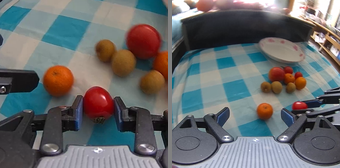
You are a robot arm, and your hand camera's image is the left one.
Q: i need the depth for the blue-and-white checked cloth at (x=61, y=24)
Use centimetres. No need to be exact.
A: 23 centimetres
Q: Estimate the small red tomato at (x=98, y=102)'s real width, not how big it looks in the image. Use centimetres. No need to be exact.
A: 3 centimetres
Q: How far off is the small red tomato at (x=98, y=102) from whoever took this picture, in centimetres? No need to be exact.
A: 13 centimetres
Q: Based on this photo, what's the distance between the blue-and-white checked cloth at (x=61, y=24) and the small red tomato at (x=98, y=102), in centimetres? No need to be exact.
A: 15 centimetres
